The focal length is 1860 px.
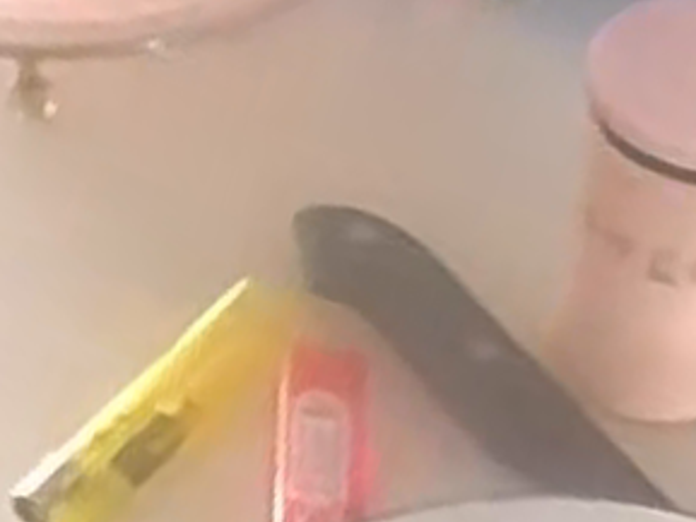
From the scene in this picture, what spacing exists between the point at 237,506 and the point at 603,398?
86 mm

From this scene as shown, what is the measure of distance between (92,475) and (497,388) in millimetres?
90

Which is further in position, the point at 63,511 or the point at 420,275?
the point at 420,275

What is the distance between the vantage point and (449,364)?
1.369ft

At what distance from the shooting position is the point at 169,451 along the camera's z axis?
40.1 cm

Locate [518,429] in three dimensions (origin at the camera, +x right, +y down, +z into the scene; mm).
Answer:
(38, 37, 410)

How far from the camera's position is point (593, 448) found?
40.6 cm

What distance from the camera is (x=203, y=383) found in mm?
413

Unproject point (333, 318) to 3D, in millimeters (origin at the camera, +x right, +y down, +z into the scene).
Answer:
(-3, 13, 429)

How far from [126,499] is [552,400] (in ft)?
0.311

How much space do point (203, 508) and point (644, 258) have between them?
4.24 inches

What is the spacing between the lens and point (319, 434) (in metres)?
0.406

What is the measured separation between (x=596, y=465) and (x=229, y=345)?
8.6 centimetres

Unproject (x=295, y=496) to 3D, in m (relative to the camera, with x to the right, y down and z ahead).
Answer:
(-0.011, 0.050, 0.391)

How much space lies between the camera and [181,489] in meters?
0.398

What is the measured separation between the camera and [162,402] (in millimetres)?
407

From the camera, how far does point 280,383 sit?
1.361 ft

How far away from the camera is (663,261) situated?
393 mm
